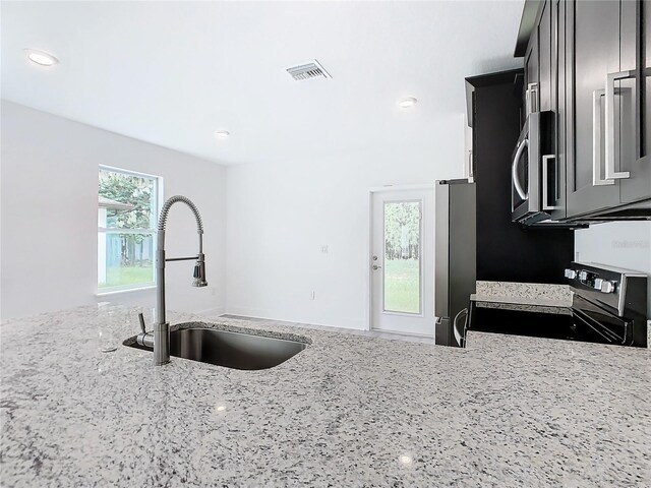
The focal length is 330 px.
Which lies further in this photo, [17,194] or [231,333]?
[17,194]

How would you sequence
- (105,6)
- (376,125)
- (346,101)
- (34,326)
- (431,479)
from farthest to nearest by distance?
1. (376,125)
2. (346,101)
3. (105,6)
4. (34,326)
5. (431,479)

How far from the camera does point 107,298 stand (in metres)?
3.83

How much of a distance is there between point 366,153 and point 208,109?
218 centimetres

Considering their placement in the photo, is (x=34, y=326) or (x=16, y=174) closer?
(x=34, y=326)

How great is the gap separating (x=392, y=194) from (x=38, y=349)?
397 centimetres

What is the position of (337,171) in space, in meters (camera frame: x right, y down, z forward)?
(0.17, -1.05, 4.78)

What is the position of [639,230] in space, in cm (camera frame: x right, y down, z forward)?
(121, -5, 128)

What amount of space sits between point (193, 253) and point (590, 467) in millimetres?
5102

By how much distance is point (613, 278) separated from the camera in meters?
1.27

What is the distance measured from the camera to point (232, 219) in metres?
5.61

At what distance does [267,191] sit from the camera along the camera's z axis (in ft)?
17.4

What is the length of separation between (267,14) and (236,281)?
14.2 ft

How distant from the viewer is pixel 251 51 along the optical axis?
2.22 metres

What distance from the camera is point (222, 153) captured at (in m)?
4.80

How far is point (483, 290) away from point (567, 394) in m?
1.54

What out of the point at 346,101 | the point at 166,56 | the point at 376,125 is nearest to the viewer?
the point at 166,56

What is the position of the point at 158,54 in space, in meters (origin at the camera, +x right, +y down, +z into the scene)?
(-1.13, -1.29, 2.25)

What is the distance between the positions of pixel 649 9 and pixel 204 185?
527 centimetres

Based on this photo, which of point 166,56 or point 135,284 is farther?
point 135,284

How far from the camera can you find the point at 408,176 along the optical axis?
4281mm

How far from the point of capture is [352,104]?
309 centimetres

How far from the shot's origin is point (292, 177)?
16.8 feet
